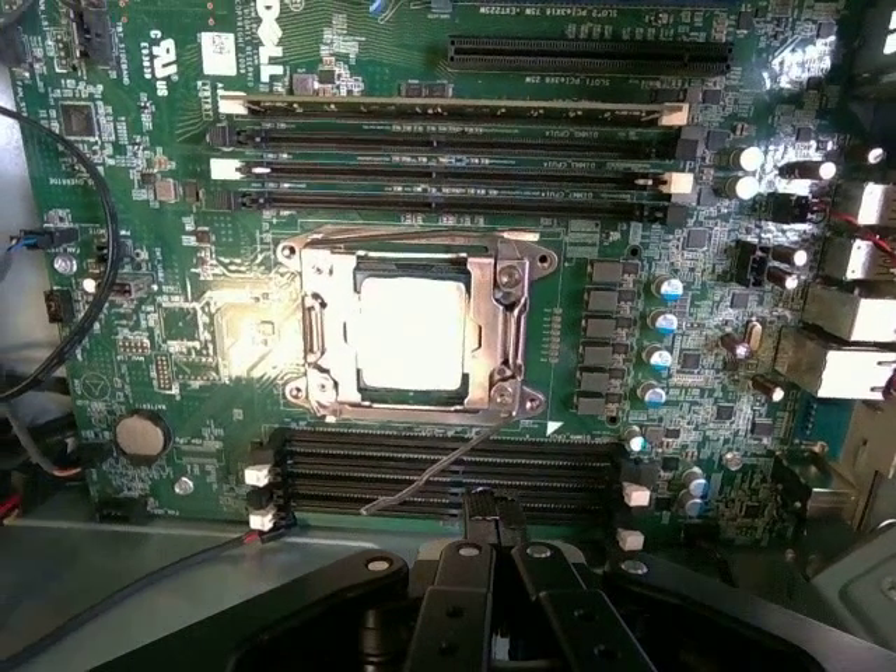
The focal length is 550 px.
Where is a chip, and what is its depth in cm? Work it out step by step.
Position in the image: (76, 115)
Edges: (60, 120), (95, 120)
Apparent span = 95 − 60 = 35 px
Actual span ≈ 1.3 cm
Depth = focal length × actual span ÷ apparent span = 550 × 1.3 ÷ 35 = 20.4 cm
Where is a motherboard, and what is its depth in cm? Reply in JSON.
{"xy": [427, 227], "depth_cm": 19.7}
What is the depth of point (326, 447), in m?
0.224
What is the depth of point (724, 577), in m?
0.210
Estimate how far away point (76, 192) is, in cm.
20.1
